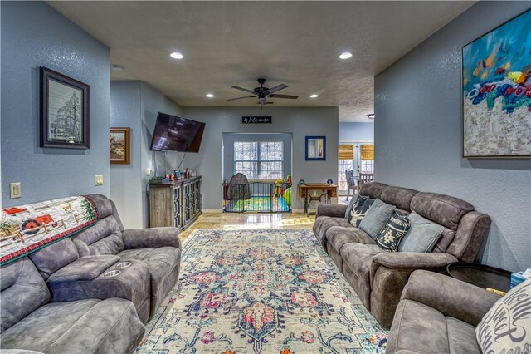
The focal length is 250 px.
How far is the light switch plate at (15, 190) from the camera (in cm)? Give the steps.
Edge pixels: (15, 182), (15, 198)
Actual size ≈ 12.7 cm
Size in the image = 198 − 182 = 16 px
Distance from the camera = focal length × actual size ÷ size in the image = 250 × 12.7 ÷ 16 = 198.4 cm
